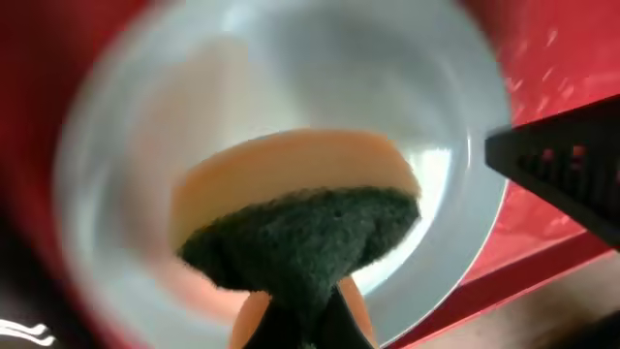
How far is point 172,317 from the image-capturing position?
145 millimetres

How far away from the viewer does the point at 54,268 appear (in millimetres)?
119

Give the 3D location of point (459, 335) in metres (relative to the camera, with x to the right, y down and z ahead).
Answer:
(0.112, 0.121, 0.235)

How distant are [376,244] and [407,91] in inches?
3.58

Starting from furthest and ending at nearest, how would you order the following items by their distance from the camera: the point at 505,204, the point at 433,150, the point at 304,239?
the point at 505,204
the point at 433,150
the point at 304,239

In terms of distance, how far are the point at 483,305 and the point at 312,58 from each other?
0.634 feet

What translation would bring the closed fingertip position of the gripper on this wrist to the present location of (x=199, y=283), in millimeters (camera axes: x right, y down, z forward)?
(-50, 16, 48)

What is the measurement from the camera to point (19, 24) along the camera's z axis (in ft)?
0.30

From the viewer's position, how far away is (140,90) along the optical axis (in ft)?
0.36

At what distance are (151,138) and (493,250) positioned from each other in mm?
212

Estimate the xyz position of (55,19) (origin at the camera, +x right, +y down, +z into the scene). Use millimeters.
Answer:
(-77, -47, 94)

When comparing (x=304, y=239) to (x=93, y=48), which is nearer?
(x=304, y=239)

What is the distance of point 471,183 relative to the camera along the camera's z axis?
0.566 feet

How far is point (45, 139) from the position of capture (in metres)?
0.10

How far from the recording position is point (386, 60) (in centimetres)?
13.2

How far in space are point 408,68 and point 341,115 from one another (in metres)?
0.04

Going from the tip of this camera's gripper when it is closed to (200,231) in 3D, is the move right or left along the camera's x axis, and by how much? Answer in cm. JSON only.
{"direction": "left", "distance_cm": 2.2}

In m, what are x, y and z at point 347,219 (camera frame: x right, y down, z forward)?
(0.007, 0.009, 0.065)

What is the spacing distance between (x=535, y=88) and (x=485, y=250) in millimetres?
103

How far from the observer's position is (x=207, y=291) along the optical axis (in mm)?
146

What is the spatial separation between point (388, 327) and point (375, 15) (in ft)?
0.54

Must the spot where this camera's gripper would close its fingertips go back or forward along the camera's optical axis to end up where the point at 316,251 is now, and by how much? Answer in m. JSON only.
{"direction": "back", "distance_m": 0.031}

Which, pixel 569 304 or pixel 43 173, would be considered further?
pixel 569 304

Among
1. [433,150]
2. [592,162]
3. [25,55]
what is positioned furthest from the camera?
[433,150]

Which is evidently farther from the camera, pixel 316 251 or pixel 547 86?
pixel 547 86

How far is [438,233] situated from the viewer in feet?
0.59

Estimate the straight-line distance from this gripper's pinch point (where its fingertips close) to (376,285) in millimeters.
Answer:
99
